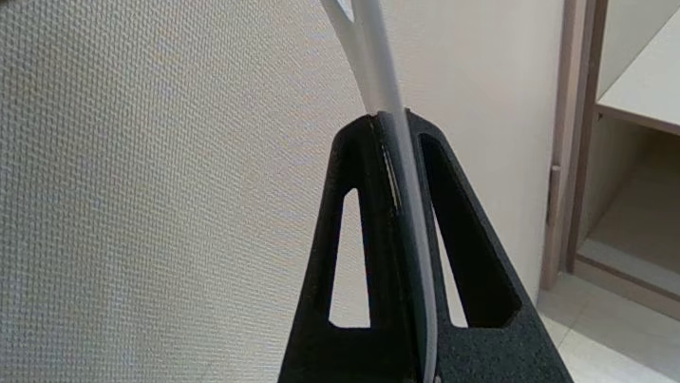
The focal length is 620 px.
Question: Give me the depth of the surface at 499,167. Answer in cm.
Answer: About 74.6 cm from the camera.

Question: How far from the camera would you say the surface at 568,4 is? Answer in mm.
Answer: About 798 mm.

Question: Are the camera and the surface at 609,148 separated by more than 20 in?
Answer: yep

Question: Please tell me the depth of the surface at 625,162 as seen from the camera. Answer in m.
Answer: 1.141 m from the camera.

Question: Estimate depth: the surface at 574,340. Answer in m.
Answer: Its depth is about 1.045 m.

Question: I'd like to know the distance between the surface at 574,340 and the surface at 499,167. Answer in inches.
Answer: It comes to 17.9 in.

